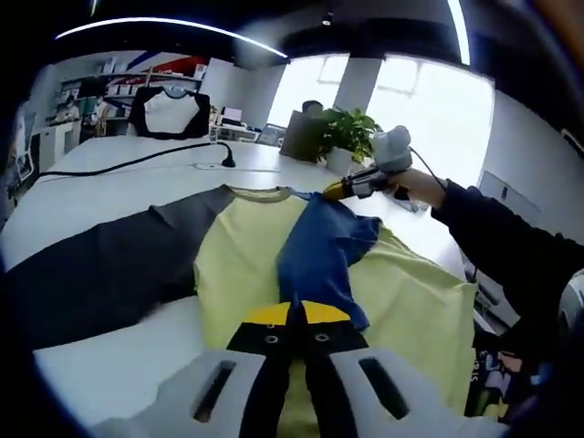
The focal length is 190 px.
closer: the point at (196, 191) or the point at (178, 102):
point at (196, 191)
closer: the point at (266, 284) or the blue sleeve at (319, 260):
point at (266, 284)
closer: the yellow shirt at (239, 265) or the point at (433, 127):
yellow shirt at (239, 265)
